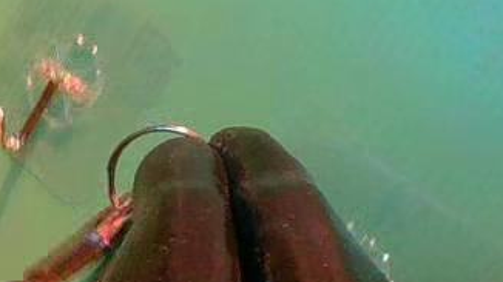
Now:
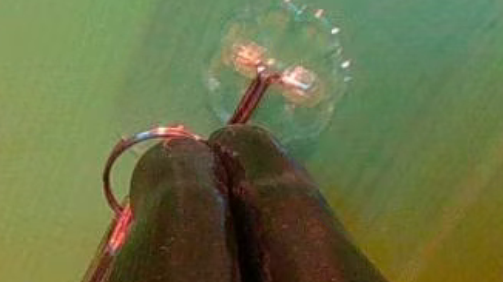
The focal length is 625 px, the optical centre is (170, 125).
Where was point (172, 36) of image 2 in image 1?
hidden
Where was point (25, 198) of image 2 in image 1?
out of view
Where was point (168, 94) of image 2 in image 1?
hidden
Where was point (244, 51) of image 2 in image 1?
hidden
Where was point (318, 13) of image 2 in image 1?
[372, 244]
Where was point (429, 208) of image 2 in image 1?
out of view
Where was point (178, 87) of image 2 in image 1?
hidden
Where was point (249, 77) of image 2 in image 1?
hidden
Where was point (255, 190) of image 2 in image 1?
on the gripper
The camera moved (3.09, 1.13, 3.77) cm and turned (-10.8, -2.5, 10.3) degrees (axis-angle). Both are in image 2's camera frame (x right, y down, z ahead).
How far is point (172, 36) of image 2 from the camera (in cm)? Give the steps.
In image 1: hidden, so can't triangulate
Estimated depth ≈ 13.0 cm
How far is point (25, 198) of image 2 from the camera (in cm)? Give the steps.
In image 1: out of view, so can't triangulate
Estimated depth ≈ 15.4 cm
